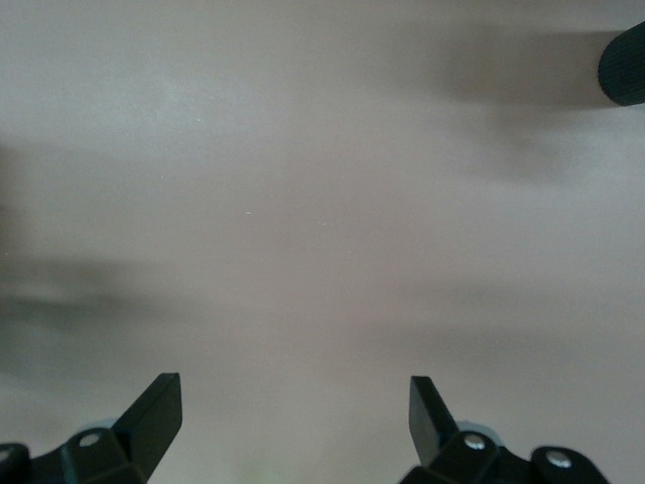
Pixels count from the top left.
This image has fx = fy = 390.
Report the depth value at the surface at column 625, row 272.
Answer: 56.1 centimeters
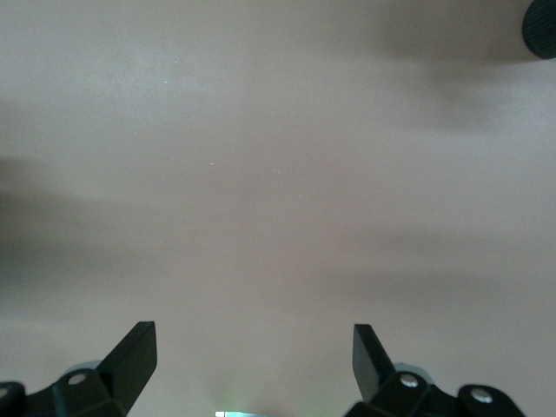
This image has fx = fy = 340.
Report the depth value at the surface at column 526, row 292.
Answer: 57.6 centimeters
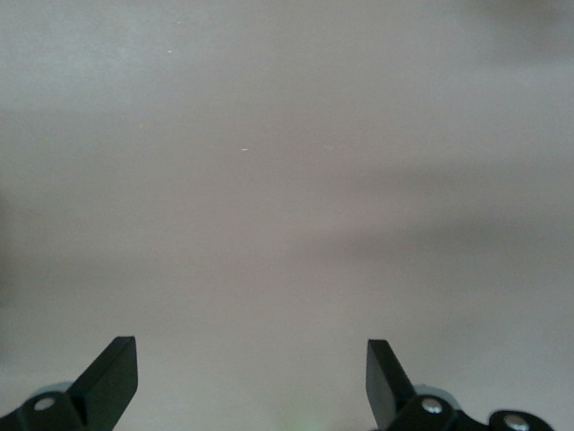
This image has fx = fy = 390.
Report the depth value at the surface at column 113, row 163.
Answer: 49.3 centimeters
